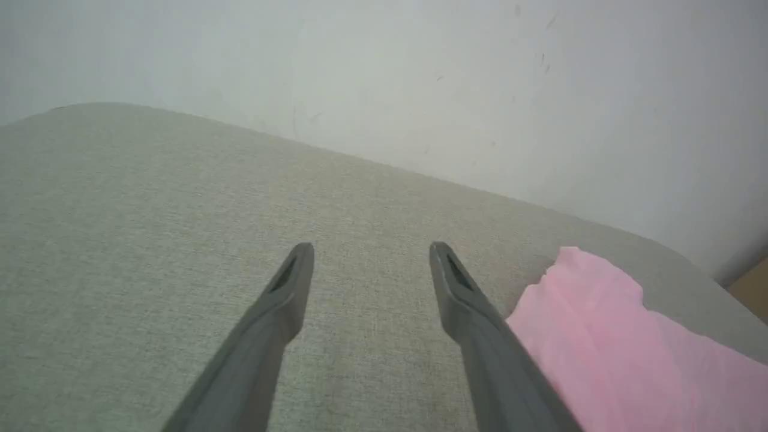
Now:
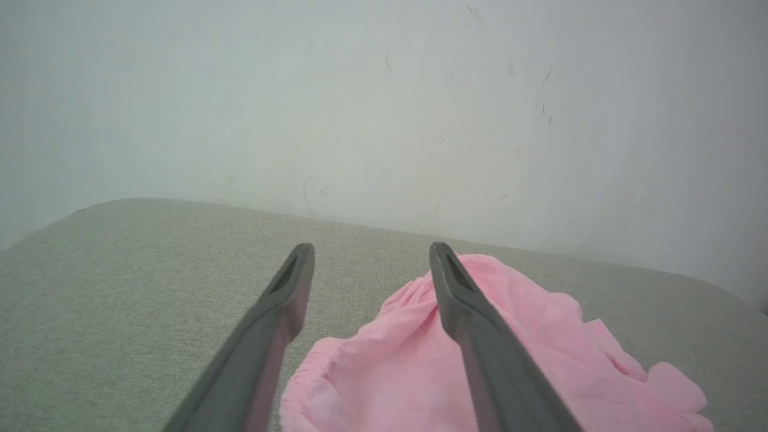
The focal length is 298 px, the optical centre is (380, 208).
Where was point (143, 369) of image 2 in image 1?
[137, 240]
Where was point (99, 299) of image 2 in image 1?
[88, 181]
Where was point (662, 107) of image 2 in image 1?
[655, 72]
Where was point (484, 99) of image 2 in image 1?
[486, 40]
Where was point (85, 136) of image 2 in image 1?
[62, 35]
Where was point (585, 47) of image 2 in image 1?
out of view
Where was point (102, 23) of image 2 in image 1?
out of view
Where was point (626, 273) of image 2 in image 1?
[593, 223]
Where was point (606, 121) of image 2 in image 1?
[601, 79]
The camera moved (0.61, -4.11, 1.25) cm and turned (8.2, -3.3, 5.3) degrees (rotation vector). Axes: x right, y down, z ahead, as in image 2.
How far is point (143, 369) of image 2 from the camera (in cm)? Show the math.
In image 1: (137, 240)
Lens distortion: too large to triangulate
Depth ≈ 18.9 cm
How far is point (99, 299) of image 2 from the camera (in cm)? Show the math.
In image 1: (88, 181)
Lens distortion: too large to triangulate
Depth ≈ 23.7 cm
